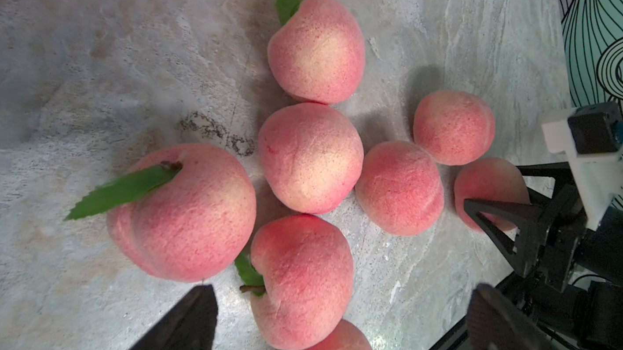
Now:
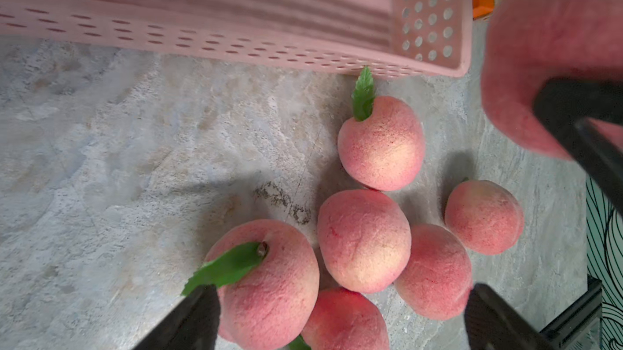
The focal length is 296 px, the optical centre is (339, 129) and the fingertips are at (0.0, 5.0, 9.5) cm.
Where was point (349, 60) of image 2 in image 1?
out of view
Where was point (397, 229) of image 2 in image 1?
[340, 134]
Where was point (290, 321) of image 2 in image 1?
[212, 237]
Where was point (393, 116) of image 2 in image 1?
[316, 9]
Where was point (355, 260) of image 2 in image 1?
[295, 173]
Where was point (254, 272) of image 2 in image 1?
[160, 190]
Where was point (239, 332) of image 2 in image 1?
[153, 257]
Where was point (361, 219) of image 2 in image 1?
[296, 128]
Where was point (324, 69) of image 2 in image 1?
out of view
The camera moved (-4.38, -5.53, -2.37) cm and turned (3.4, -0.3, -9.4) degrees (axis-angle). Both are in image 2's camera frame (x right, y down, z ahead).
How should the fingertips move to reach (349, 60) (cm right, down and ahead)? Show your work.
Same point in image 1: out of view, so can't triangulate
Estimated depth ≈ 22.3 cm
Right of the camera ≈ 0.7 cm
Down from the camera ≈ -4.9 cm
Offset = (right, down, depth) − fingertips = (0.7, -4.9, 22.3) − (0.0, 5.0, 9.5) = (0.7, -9.9, 12.8) cm
Between the fingers? no
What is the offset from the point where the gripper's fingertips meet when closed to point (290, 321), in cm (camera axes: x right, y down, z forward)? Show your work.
Same point in image 1: (212, 237)
Lens distortion: small
With the camera's turn undone = (212, 237) rotated by (-3.4, 0.3, 9.4) degrees = (193, 234)
Parallax in x = 193 − 290 = -97 px
Pixels from centre = 193 − 339 = -146 px
Depth = (focal length × move right − pixels from centre × move ahead) / parallax = (296 × (-4.38) − (-146) × (-2.37)) / (-97) = (-1296.48 − 346.02) / (-97) = -1642.5 / (-97) = 16.9 cm
Right of the camera ≈ -2.8 cm
Down from the camera ≈ 10.2 cm
Offset = (right, down, depth) − fingertips = (-2.8, 10.2, 16.9) − (0.0, 5.0, 9.5) = (-2.8, 5.2, 7.4) cm
Between the fingers? no
